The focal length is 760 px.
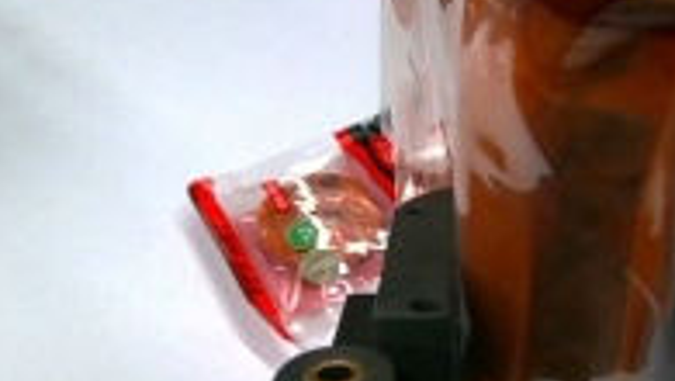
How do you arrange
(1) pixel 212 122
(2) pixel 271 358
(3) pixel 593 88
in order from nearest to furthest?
(3) pixel 593 88 → (2) pixel 271 358 → (1) pixel 212 122

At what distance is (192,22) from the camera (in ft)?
1.861

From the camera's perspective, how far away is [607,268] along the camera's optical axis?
58 millimetres

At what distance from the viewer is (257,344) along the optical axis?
0.352m

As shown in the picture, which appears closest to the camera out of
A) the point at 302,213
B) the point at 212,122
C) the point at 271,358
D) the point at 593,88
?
the point at 593,88

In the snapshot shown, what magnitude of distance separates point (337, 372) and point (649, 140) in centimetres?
3.9

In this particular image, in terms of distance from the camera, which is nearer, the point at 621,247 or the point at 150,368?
the point at 621,247

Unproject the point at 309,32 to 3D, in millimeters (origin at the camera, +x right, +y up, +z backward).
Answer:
(-17, 110, -541)

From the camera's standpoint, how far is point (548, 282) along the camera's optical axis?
2.48 inches

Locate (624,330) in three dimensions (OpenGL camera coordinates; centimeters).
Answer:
(2.4, -1.2, -6.0)

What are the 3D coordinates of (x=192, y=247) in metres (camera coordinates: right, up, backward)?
(-0.071, -0.029, -0.402)

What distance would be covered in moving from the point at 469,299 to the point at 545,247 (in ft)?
0.055

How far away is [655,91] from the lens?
0.047 m

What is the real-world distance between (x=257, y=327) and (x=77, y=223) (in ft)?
0.423

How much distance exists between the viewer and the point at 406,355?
0.075m

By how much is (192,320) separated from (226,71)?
205 millimetres

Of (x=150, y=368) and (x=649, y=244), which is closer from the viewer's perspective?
(x=649, y=244)

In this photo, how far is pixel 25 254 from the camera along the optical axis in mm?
415

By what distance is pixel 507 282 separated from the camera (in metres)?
0.067

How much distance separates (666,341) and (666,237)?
0.011m

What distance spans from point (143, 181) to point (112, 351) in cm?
11.3

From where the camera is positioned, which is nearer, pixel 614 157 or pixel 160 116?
pixel 614 157

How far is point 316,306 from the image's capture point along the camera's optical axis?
13.89 inches
